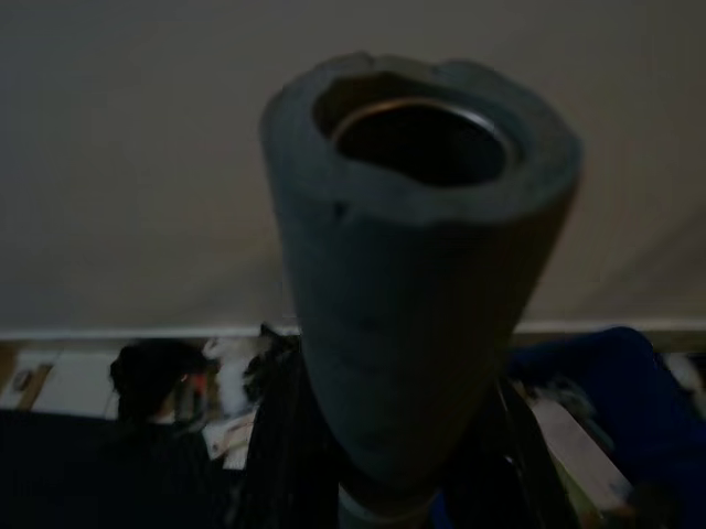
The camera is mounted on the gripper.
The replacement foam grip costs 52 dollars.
Prompt: What depth does the camera see the grey broom handle located at (420, 276) at in centimeters? Tell me briefly.
Response: That's 4.4 cm.

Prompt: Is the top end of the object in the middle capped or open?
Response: Its top end is open, showing a dark hollow inside.

Prompt: Check the photo: how much farther is the point at (556, 399) than the point at (455, 100) in centimeters? Tell me briefly.
Response: Approximately 60.8 cm.

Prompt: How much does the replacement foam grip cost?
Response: It costs 52 dollars.

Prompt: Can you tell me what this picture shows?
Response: A dim, blurry view looking down on a thick grey foam-like tube with a hollow end, with a plain wall and assorted clutter behind it.

